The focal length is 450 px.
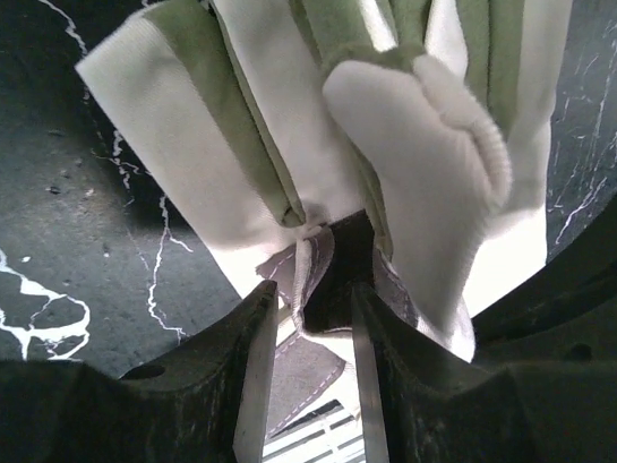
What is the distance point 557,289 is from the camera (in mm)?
124

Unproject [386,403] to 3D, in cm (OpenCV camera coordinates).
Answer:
(1.2, 2.7, 6.9)

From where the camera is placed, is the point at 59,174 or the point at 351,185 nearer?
the point at 59,174

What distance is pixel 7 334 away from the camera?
0.149m

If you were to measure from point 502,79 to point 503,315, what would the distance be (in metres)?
0.074

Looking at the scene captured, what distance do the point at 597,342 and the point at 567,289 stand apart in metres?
0.020

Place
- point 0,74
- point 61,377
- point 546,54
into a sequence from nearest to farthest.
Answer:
point 61,377 → point 0,74 → point 546,54

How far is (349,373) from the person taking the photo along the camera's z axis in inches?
8.13

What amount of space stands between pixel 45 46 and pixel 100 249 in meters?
0.062

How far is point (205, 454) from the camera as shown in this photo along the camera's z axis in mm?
63

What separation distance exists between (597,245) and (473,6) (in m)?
0.075

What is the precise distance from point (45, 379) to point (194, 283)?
0.135 meters

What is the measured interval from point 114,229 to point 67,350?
0.180 feet

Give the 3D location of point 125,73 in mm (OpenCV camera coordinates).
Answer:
(-46, -40, 111)

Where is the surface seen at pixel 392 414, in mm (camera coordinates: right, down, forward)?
(12, 27, 64)

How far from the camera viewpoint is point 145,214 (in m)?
0.143

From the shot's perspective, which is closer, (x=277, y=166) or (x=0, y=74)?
(x=0, y=74)

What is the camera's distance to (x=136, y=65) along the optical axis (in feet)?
0.364

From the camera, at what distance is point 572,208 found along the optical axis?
0.771ft

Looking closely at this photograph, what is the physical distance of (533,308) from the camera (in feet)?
0.421

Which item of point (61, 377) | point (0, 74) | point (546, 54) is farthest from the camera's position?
point (546, 54)

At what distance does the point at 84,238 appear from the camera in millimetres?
140
